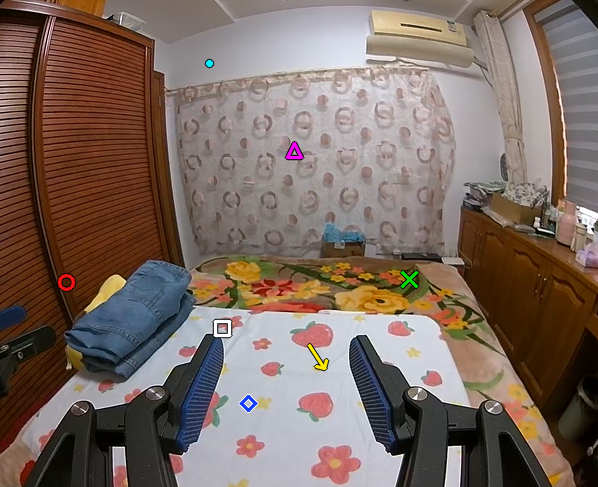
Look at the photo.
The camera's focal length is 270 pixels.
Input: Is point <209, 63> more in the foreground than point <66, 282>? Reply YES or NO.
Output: NO
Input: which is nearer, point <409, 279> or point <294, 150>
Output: point <409, 279>
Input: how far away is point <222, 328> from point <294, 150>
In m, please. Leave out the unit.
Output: 1.931
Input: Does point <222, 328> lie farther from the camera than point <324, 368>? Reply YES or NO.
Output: YES
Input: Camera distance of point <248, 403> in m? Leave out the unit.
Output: 0.348
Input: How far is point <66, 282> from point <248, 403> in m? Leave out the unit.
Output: 0.834
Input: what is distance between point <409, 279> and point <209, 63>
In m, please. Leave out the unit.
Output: 2.506
